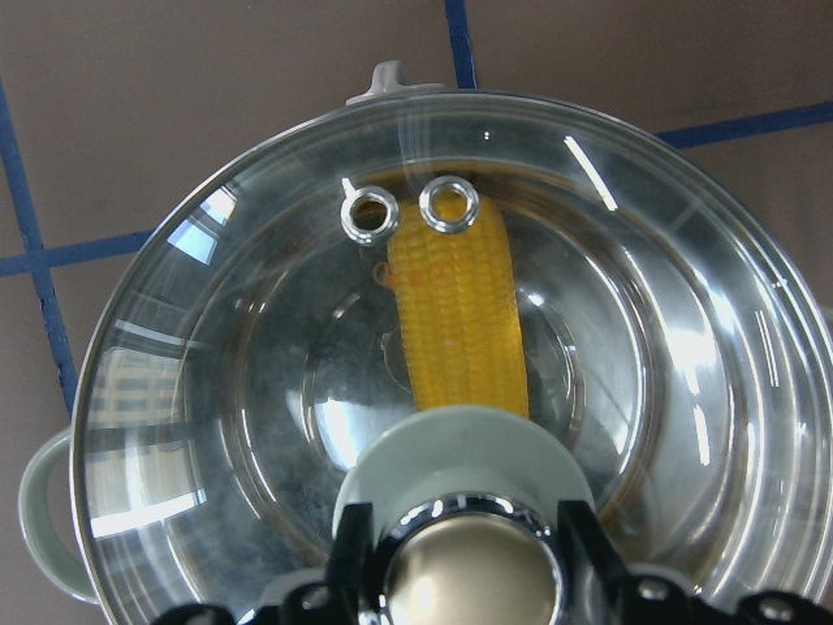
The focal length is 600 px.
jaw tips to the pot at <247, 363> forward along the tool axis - 8 centimeters.
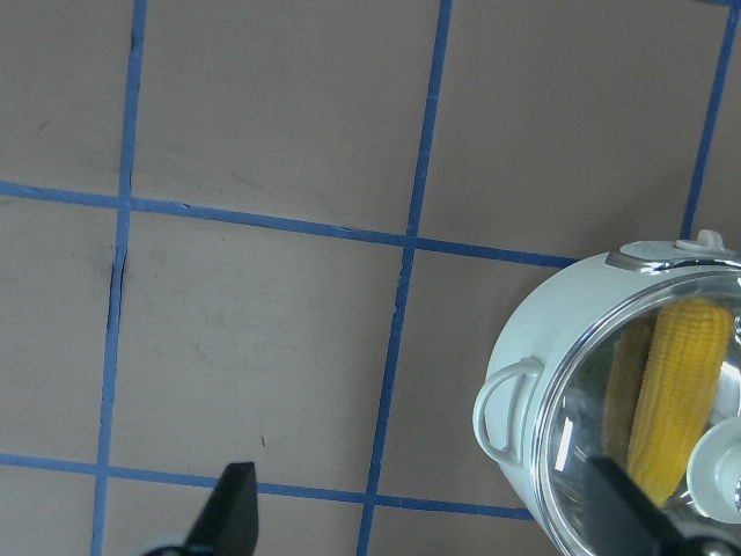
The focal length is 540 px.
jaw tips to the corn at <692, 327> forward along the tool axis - 23 centimeters.
